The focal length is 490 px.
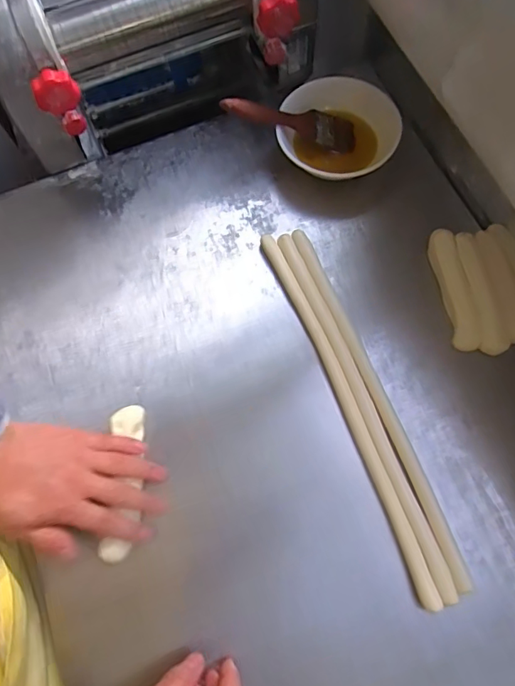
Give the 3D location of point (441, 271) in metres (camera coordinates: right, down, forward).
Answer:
(0.211, -0.082, 0.562)

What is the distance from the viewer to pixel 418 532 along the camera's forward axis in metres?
0.49

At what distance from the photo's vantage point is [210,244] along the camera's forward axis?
24.33 inches

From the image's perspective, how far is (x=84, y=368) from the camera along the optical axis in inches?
21.68

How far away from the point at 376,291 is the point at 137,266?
29.7 cm

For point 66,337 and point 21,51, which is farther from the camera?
point 66,337

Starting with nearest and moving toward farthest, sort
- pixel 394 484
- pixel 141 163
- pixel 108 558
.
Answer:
pixel 108 558 < pixel 394 484 < pixel 141 163

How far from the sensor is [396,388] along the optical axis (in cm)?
55.1

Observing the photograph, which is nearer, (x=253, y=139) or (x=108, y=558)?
(x=108, y=558)

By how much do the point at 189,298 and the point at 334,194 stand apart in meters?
0.23

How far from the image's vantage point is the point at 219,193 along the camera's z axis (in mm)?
636

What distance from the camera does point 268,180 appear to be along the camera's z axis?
24.84 inches

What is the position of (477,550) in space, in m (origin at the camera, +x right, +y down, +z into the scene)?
(0.215, 0.203, 0.484)

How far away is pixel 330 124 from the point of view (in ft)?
2.04

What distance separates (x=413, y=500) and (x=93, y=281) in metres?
0.45

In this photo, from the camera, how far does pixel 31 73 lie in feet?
1.64

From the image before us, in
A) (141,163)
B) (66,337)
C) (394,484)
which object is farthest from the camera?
(141,163)

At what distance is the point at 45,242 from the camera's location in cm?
62.6

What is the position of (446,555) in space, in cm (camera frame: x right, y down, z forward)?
(18.1, 20.3, 47.5)

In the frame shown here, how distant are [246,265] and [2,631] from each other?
17.13 inches

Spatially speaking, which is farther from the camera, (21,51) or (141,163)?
(141,163)

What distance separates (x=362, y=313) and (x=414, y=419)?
0.13 meters

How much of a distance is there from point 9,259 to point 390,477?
1.735 ft
